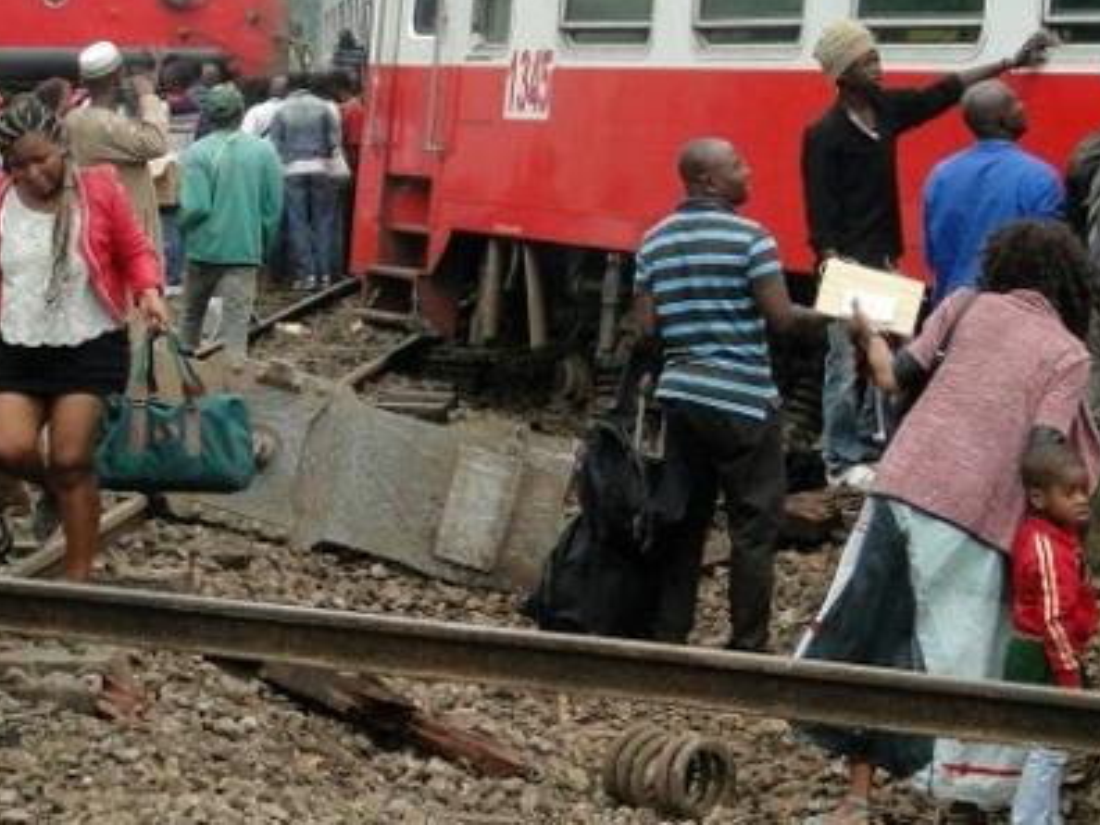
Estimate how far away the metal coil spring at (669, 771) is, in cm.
765.6
